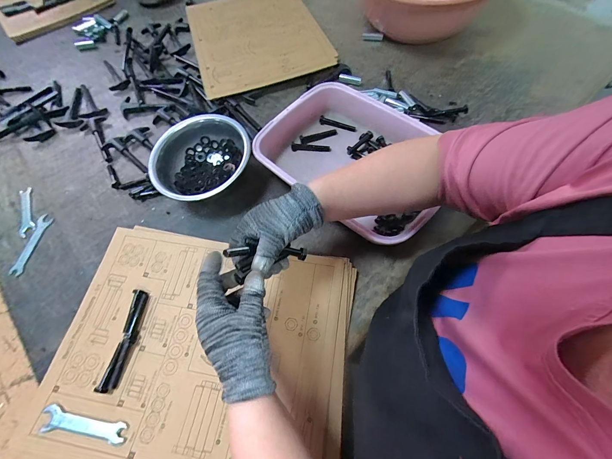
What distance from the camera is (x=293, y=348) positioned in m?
0.374

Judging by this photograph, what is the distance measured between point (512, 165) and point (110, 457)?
539 millimetres

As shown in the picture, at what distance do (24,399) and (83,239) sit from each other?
0.241 meters

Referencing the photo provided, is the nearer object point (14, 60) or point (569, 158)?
point (569, 158)

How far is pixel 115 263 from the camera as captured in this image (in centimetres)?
43.5

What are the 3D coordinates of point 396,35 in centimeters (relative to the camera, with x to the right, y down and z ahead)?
(22.3, -48.0, 68.2)

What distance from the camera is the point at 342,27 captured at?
2.467 feet

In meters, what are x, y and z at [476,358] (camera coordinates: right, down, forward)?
(0.117, 0.089, 0.190)

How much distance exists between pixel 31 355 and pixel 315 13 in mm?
992

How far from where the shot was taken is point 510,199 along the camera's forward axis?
243mm

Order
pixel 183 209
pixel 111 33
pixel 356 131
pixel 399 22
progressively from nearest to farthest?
pixel 183 209
pixel 356 131
pixel 399 22
pixel 111 33

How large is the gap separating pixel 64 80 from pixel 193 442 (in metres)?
0.896

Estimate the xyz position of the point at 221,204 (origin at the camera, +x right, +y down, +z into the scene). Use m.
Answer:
(-0.159, -0.048, 0.521)

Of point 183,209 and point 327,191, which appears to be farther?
point 183,209

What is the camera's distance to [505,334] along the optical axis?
184 millimetres

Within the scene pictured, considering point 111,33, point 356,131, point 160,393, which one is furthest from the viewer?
point 111,33

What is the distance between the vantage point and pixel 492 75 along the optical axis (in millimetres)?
623

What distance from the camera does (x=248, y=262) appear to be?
0.311 metres

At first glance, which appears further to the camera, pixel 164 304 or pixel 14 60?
pixel 14 60

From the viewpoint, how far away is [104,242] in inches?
18.83

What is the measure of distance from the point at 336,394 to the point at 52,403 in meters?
0.370

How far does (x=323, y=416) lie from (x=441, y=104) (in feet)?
1.999

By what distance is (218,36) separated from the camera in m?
0.695
